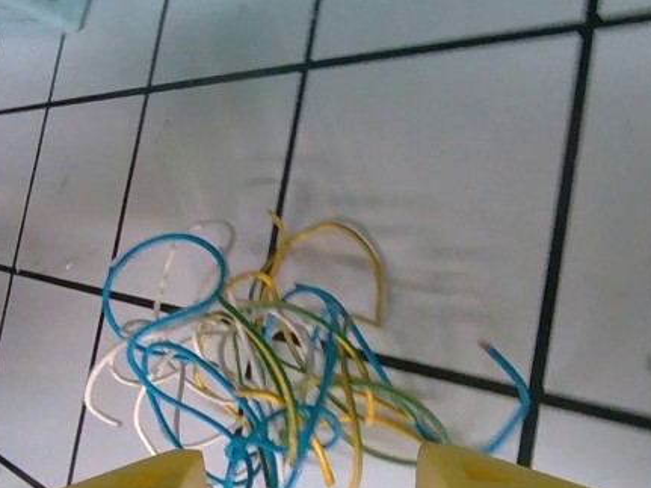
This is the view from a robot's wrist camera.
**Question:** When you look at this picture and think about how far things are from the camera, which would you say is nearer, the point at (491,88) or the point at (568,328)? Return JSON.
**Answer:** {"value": "point at (568,328)"}

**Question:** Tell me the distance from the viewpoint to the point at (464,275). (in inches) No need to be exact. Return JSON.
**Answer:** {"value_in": 7}

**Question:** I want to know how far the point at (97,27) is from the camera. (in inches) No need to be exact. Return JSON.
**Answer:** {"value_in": 13}

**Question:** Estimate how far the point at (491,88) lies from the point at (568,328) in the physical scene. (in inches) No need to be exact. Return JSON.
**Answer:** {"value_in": 3}

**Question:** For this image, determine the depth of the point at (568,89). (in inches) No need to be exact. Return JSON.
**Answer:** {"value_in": 6}

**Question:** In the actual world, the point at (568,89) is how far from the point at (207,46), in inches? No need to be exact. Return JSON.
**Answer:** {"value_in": 6}

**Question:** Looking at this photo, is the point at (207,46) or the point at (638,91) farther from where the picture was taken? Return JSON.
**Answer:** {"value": "point at (207,46)"}

